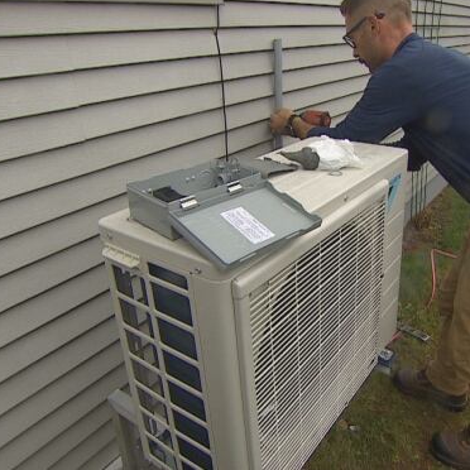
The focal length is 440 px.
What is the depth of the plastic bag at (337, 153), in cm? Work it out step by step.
Edges: (307, 146), (354, 146)
Real size ≈ 16.9 cm
Size in pixels = 354 - 307 = 47 px
Distance = focal length · real size / size in pixels = 440 · 16.9 / 47 = 158.2 cm
